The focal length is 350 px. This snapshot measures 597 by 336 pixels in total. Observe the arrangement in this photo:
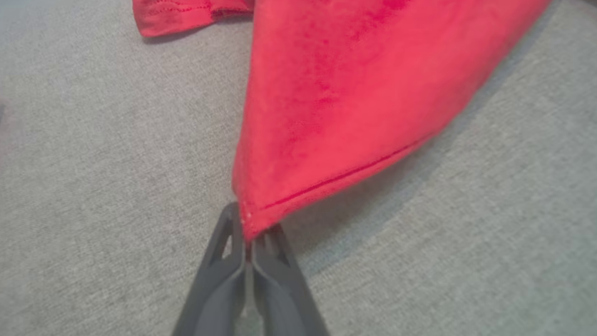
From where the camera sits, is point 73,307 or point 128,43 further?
point 128,43

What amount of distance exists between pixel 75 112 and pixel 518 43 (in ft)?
0.715

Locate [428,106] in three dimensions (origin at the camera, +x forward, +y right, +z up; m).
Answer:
(0.136, 0.047, 0.022)

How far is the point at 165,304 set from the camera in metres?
0.110

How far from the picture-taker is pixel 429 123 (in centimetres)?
13.5

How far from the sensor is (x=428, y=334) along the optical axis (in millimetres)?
112

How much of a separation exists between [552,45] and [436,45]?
0.068 meters

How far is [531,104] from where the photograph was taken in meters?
0.161

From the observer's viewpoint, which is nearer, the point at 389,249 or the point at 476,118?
the point at 389,249

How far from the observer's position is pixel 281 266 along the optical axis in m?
0.078

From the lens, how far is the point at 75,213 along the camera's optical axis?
4.99 inches

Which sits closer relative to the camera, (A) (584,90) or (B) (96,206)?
(B) (96,206)

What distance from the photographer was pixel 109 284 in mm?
113

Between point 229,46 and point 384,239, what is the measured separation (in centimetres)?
12.5

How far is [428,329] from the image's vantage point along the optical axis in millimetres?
113

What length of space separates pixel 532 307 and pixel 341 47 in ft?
0.373

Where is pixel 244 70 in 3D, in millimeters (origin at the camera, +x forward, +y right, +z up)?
(172, -27, 48)

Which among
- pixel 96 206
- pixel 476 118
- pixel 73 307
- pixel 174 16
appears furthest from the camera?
pixel 174 16

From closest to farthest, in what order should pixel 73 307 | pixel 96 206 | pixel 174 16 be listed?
pixel 73 307, pixel 96 206, pixel 174 16

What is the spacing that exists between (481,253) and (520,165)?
42 mm

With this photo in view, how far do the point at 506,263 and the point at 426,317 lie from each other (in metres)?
0.034

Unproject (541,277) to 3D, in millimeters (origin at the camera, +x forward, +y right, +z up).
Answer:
(124, 79, -36)

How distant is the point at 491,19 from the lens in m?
0.162
